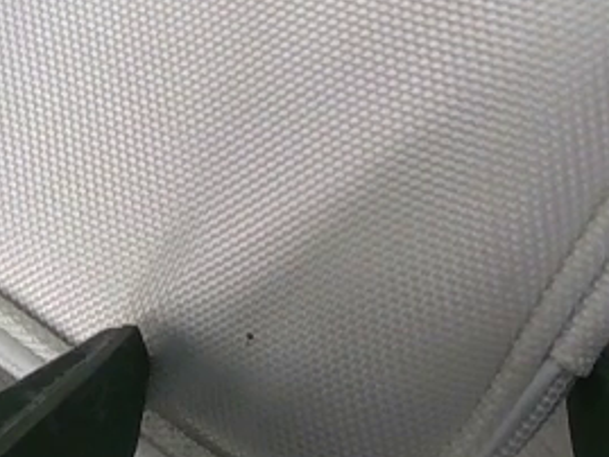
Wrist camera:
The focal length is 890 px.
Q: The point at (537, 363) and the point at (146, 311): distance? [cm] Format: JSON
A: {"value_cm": 6.2}
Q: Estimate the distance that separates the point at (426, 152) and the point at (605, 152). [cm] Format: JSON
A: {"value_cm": 2.5}
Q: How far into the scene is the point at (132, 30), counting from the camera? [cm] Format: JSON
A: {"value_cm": 14.0}
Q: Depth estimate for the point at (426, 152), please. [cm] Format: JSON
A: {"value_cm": 12.6}
